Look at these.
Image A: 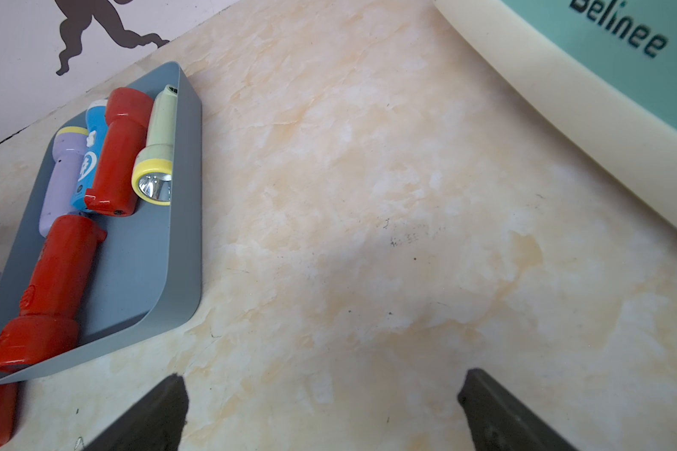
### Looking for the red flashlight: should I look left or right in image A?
left

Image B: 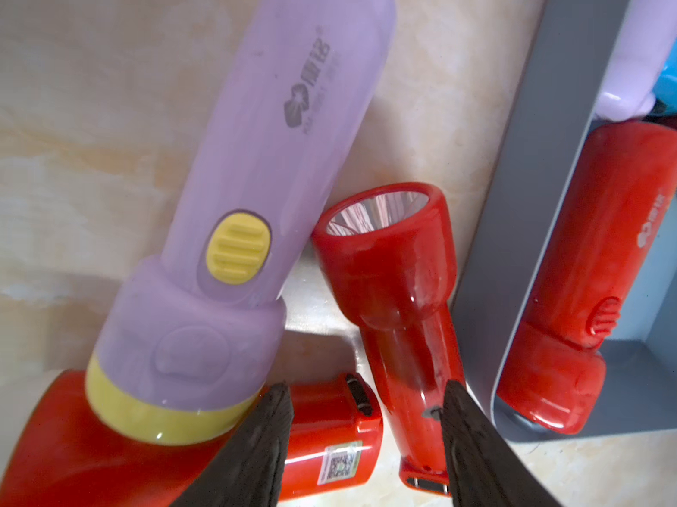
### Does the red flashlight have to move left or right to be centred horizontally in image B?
left

